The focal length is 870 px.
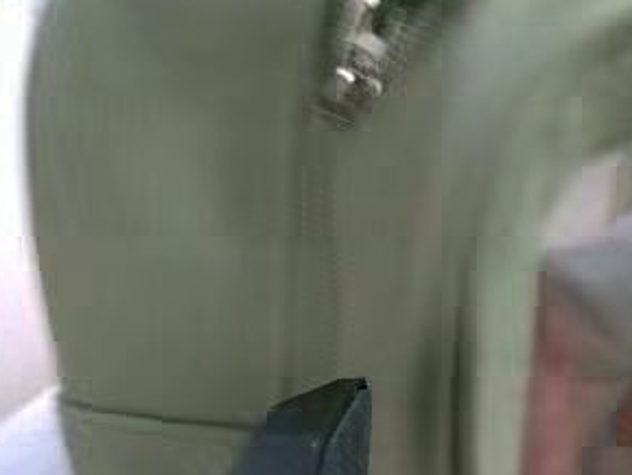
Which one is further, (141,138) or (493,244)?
(141,138)

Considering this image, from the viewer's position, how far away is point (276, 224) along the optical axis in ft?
0.406

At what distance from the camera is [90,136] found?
0.131m

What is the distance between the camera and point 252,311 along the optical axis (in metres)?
0.129

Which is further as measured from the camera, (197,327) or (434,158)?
(197,327)

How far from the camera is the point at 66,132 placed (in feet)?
0.436

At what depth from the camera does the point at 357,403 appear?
0.108m

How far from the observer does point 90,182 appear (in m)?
0.134

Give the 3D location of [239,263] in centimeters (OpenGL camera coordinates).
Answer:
(-1.1, -0.4, -12.8)

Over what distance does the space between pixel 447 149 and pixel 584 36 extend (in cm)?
2.1

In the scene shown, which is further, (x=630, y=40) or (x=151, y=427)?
(x=151, y=427)

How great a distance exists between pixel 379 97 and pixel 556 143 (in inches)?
0.95

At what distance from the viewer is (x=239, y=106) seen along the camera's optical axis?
4.84 inches

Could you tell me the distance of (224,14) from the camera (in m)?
0.120

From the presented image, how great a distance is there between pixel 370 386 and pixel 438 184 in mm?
30

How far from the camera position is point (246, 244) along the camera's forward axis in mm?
127

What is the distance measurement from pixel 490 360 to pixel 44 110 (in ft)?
0.244

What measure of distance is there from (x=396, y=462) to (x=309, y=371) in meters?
0.019

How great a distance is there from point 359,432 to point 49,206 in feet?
0.202

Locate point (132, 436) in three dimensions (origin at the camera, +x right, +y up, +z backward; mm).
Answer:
(-31, -34, -148)

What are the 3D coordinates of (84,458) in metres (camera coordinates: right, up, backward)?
(-0.041, -0.040, -0.157)
